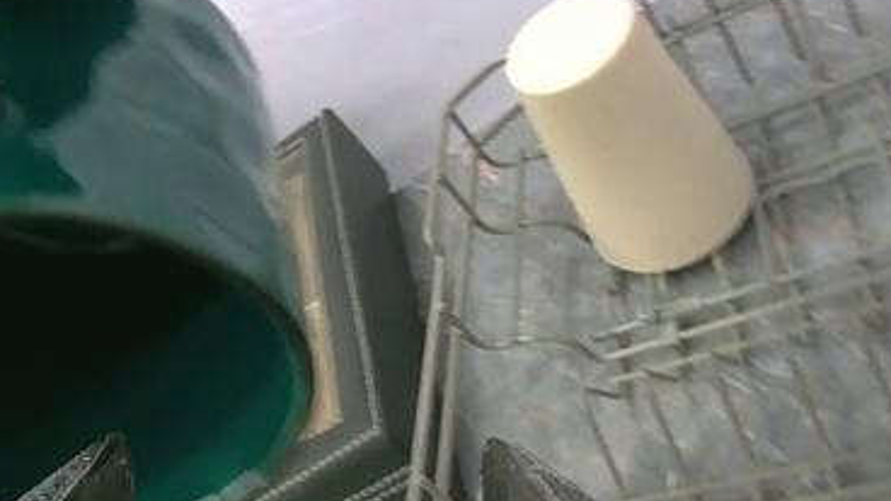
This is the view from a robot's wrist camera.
(1) What distance is the tall beige cup from the camera at? Round it.
Solution: 44cm
(2) Teleop here, how wide is the tall beige cup so I can set the jaws? Round it.
Solution: 7cm
(3) I need the actual distance from the tall beige cup near 654,175 to the dark green ceramic mug near 3,281, not the on-screen one. Round it.
Solution: 33cm
(4) What length does the tall beige cup have? Round it.
Solution: 15cm
